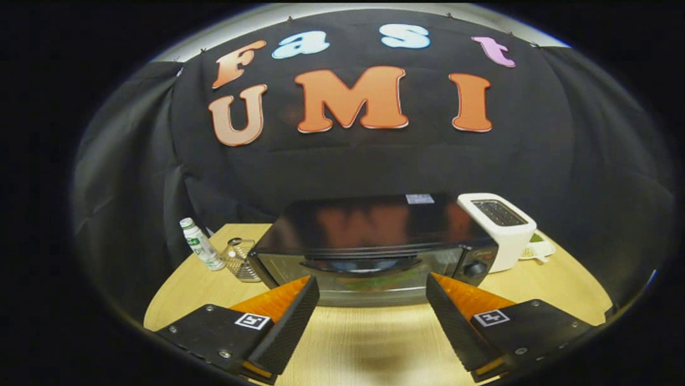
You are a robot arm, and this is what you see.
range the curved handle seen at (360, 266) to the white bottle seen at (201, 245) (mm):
492
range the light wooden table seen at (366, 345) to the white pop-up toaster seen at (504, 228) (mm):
373
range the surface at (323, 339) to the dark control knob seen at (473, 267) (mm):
298
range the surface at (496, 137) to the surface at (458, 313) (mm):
783
